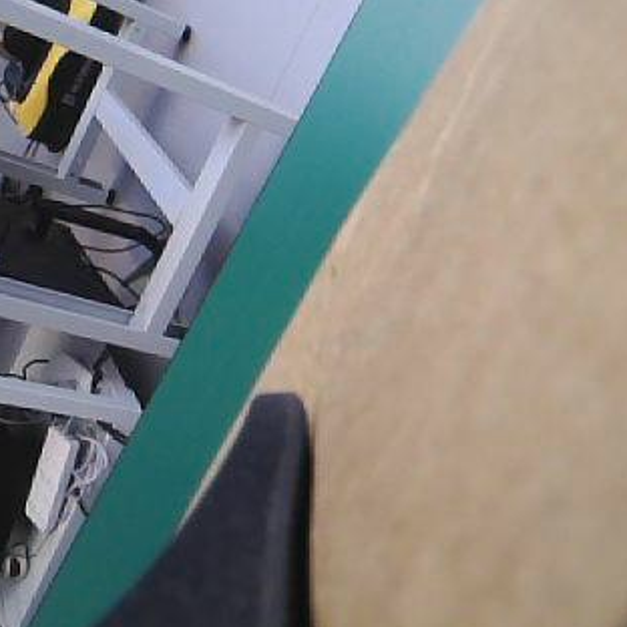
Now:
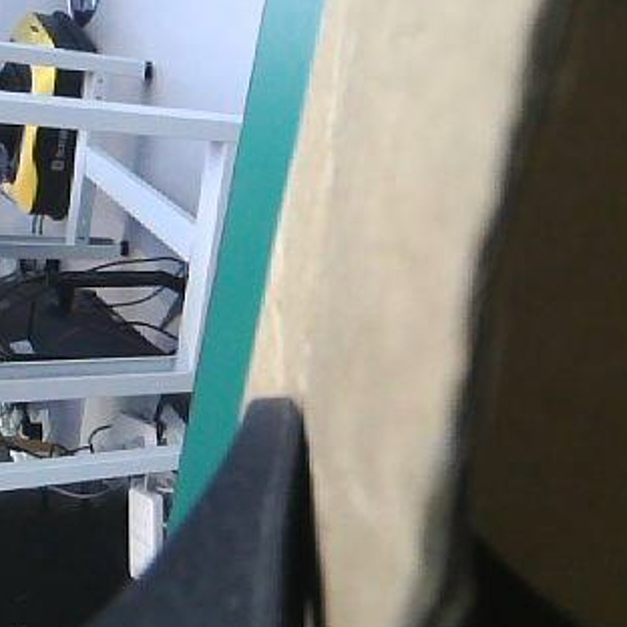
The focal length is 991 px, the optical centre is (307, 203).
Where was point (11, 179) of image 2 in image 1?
[19, 99]
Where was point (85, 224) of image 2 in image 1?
[80, 162]
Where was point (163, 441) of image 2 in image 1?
[97, 390]
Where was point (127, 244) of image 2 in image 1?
[115, 193]
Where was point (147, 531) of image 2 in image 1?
[55, 473]
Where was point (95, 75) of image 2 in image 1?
[134, 22]
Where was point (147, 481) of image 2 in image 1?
[69, 424]
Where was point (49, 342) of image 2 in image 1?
[14, 262]
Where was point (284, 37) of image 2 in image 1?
[389, 5]
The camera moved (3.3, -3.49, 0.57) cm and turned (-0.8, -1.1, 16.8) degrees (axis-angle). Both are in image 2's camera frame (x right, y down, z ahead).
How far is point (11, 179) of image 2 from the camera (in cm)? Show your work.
Match in image 1: (19, 99)
Lens distortion: small
Corrected for the turn = (19, 99) rotated by (0.8, 1.1, -16.8) degrees = (19, 170)
Parallax in y = 170 − 179 = -9 px, too small to triangulate
Depth ≈ 375.5 cm
